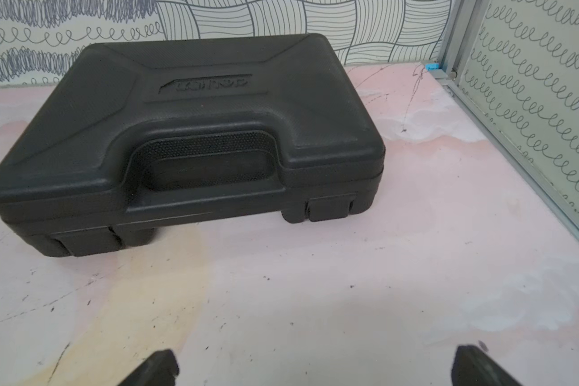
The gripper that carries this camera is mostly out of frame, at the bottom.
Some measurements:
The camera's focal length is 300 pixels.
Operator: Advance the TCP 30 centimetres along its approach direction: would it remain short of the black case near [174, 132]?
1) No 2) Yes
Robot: 1
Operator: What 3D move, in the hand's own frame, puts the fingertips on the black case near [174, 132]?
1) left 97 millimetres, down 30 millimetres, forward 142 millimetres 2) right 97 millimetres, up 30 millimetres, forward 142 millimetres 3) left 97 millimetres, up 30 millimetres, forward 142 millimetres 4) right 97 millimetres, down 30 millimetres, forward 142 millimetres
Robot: 3
